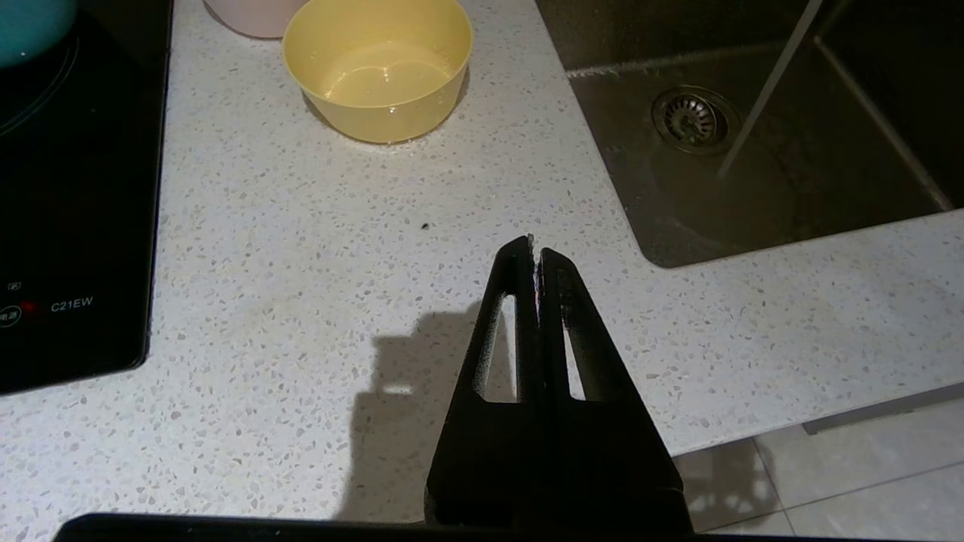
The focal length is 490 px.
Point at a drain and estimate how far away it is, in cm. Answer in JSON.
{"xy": [694, 115], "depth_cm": 61.8}
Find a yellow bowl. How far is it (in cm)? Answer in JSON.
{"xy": [376, 51], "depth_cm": 34.9}
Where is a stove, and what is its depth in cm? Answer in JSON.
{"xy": [81, 96], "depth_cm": 32.5}
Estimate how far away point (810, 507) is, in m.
0.936
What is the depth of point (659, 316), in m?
0.282
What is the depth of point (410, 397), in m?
0.257
